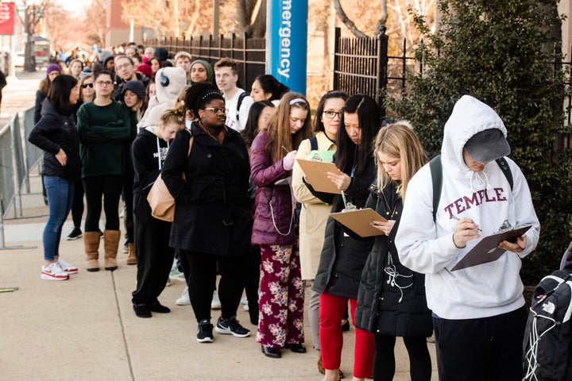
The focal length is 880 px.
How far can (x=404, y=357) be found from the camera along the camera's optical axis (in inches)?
254

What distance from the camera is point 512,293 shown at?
159 inches

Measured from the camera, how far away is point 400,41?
27.8 m

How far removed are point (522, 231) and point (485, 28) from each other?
3.06m

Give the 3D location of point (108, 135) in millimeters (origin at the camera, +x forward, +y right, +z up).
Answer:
(8875, -1800, 560)

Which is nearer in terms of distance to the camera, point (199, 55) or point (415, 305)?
point (415, 305)

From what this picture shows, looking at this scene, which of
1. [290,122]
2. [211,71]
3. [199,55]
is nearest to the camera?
[290,122]

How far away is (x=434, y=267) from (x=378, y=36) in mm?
4471

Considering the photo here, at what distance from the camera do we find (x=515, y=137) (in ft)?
21.5

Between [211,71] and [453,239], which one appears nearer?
[453,239]

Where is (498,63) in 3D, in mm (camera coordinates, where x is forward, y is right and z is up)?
(6547, 1589, 954)

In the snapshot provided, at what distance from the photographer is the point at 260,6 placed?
753 inches

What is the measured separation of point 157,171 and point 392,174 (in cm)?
324

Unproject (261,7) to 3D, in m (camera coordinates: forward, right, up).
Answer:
(19.00, -0.53, 3.97)

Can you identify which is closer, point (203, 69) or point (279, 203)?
point (279, 203)

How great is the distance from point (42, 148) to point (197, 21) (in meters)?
49.1

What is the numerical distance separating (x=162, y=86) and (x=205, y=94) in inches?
93.2

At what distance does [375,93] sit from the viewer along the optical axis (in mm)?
8195

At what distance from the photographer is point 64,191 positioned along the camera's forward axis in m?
8.82

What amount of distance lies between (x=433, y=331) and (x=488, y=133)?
1.29 m

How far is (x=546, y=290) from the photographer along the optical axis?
133 inches

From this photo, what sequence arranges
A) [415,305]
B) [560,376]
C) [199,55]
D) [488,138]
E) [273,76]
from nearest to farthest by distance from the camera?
[560,376] → [488,138] → [415,305] → [273,76] → [199,55]

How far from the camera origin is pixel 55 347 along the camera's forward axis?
6727mm
